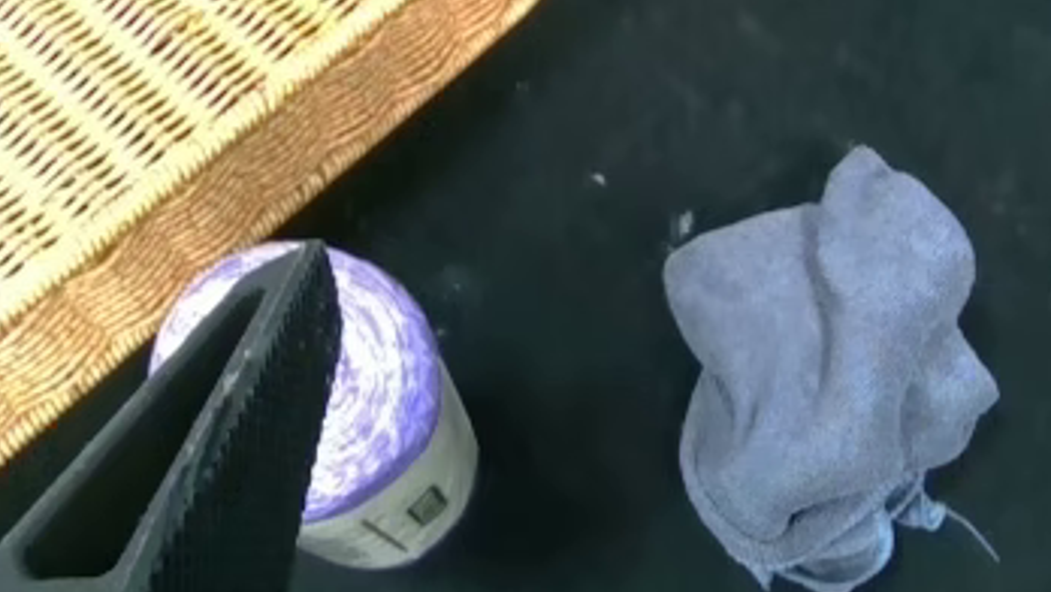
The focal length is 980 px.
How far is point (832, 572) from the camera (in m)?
0.298
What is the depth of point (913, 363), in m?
0.282
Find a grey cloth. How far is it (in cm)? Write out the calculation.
Location: (813, 294)
Endpoints: (746, 221), (918, 527)
Size in the image = sqrt((918 - 746)^2 + (527 - 221)^2) = 351 px
Physical size: about 11.4 cm
Distance from the camera = focal length * physical size / size in the image = 980 * 11.4 / 351 = 31.8 cm
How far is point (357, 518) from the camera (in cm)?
21.6
